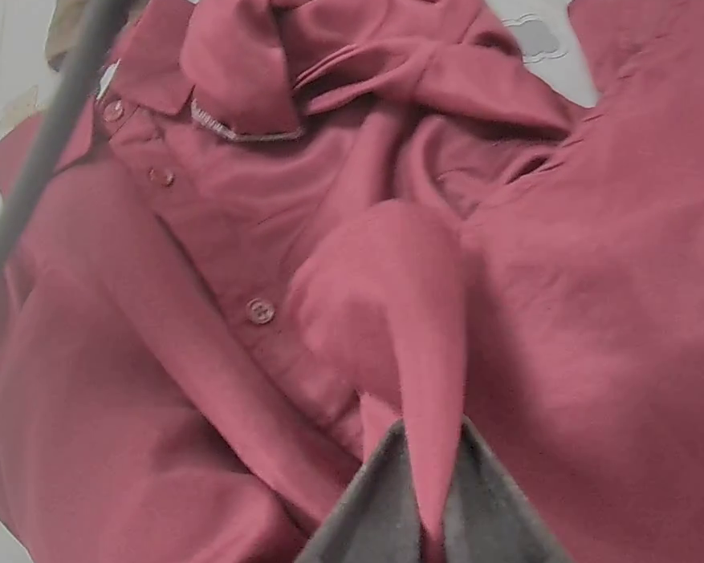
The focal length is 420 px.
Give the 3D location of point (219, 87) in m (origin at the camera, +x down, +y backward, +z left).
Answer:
(-0.086, -0.178, 0.064)

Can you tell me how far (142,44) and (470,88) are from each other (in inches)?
7.25

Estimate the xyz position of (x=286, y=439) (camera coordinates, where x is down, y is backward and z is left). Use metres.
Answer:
(0.052, -0.137, 0.022)

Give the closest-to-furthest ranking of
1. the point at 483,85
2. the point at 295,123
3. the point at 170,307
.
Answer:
the point at 483,85 → the point at 170,307 → the point at 295,123

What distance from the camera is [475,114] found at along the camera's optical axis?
145mm

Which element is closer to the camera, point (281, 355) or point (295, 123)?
point (281, 355)

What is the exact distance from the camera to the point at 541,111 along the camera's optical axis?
133mm

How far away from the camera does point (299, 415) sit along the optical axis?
6.02 inches

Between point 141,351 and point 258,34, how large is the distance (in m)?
0.142

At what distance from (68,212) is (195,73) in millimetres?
88

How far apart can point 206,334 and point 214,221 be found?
5.5 cm

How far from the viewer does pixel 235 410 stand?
0.142 m

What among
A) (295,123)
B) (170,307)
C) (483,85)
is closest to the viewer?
(483,85)

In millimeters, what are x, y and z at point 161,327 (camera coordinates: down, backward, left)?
(19, -160, 74)

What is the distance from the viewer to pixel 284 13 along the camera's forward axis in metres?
0.176

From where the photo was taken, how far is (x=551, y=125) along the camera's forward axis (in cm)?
13.2

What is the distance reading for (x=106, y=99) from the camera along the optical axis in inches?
8.26

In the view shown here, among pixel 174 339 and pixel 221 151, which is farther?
pixel 221 151

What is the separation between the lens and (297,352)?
0.539 ft

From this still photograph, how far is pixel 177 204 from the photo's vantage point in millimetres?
191

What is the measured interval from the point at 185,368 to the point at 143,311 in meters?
0.031

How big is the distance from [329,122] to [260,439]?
0.139m

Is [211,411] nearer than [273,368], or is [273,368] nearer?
[211,411]
